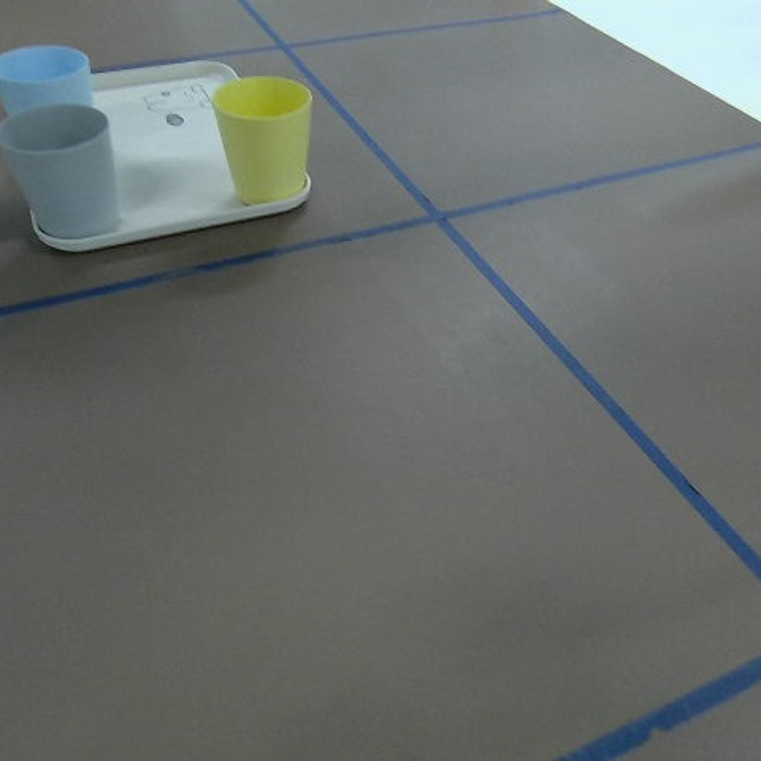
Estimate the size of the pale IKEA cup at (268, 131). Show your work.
Physical span ~ 9.9 cm
Endpoints: (258, 77), (282, 198)
Span in pixels = sqrt((282 - 258)**2 + (198 - 77)**2) = 123 px
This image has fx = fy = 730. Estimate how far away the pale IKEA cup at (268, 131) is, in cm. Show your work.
Distance = focal length * physical span / span in pixels = 730 * 9.9 / 123 = 58.8 cm
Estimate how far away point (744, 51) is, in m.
1.191
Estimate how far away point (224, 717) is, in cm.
31.5
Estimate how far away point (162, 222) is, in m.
0.586
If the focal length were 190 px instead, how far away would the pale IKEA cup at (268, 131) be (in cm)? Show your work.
Distance = focal length * physical span / span in pixels = 190 * 9.9 / 123 = 15.3 cm
